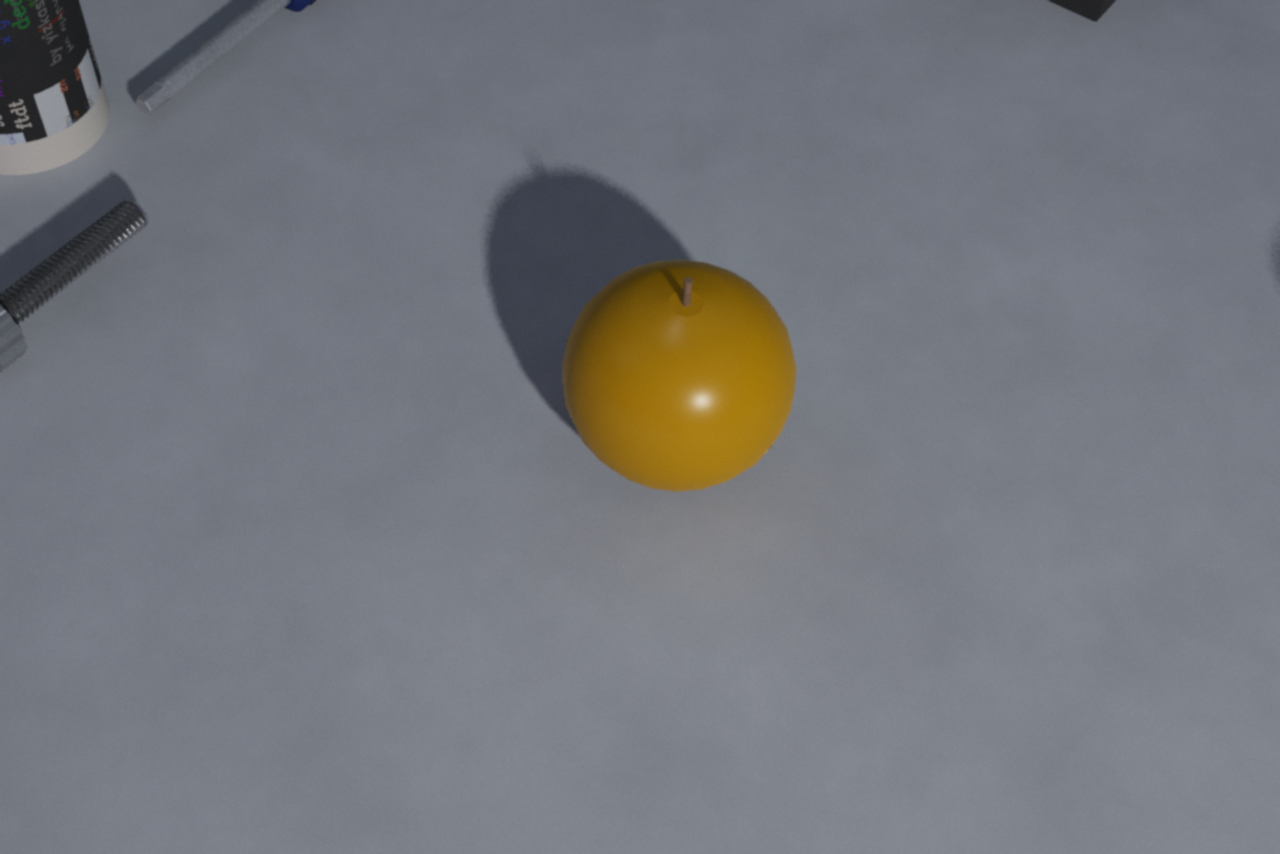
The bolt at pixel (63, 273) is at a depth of 54 cm.
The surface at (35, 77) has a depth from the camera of 56 cm.
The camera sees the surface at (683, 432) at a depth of 47 cm.
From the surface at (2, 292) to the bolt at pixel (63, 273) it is 2 cm.
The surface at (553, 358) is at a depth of 54 cm.
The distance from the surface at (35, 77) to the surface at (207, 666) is 23 cm.
